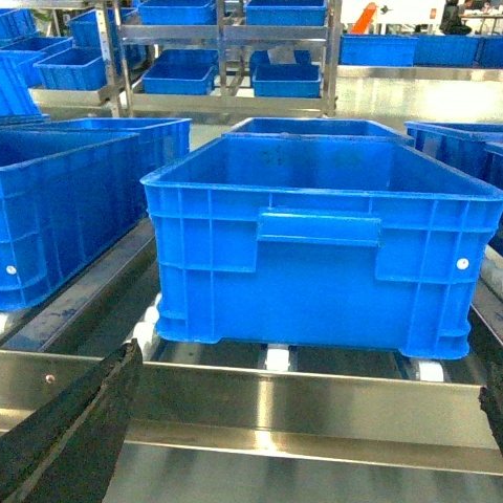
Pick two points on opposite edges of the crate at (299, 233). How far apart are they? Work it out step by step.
Actual span ~ 29.0 cm
Endpoints: (153, 223), (486, 246)
Span in pixels = sqrt((486 - 153)**2 + (246 - 223)**2) = 334 px
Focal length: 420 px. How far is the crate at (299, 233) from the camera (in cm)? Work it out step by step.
Depth = focal length * actual span / span in pixels = 420 * 29.0 / 334 = 36.5 cm
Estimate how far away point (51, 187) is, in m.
0.492
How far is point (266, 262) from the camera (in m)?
0.375
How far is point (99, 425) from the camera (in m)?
0.075
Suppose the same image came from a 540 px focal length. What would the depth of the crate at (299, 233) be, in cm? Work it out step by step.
Depth = focal length * actual span / span in pixels = 540 * 29.0 / 334 = 46.9 cm
